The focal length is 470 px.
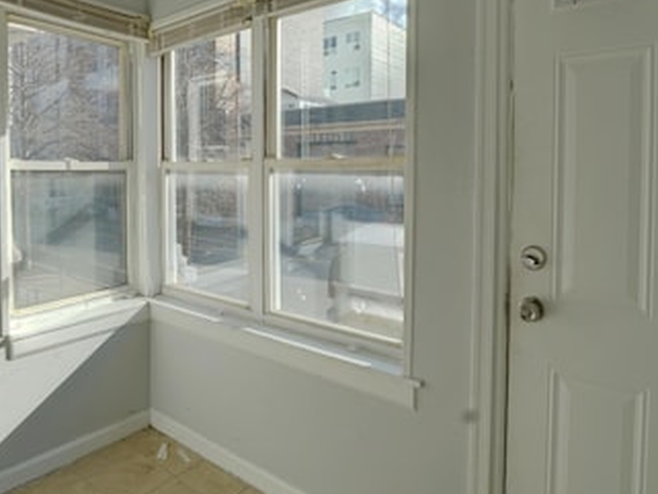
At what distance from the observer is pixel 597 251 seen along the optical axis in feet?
4.65

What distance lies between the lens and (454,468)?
66.8 inches

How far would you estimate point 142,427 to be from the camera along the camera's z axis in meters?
2.54

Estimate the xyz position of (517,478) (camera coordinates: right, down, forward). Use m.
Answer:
(0.53, 0.66, 1.63)

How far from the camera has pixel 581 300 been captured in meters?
1.46

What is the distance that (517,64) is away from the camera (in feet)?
4.61

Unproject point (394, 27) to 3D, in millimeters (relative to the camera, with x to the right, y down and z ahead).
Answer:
(226, -809, 1646)

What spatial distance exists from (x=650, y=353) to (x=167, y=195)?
2068mm

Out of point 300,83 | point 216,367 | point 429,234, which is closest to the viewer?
point 429,234

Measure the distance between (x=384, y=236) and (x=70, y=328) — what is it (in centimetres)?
150

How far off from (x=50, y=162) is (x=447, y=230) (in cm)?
177

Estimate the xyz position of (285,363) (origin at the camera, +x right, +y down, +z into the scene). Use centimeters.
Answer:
(-20, 46, 201)

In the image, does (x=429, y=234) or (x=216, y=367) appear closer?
(x=429, y=234)

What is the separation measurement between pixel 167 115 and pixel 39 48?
70cm

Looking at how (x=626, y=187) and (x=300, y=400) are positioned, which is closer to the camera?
(x=626, y=187)

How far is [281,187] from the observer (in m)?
2.04

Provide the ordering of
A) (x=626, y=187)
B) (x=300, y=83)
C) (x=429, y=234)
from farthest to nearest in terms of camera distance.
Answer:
(x=300, y=83) > (x=429, y=234) > (x=626, y=187)

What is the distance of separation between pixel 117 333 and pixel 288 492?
3.58 ft

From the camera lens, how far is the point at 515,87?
142 cm

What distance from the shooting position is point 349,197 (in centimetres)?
187

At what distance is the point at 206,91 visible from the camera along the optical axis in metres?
2.21

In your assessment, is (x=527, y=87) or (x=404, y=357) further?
(x=404, y=357)

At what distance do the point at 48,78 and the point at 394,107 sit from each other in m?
1.60
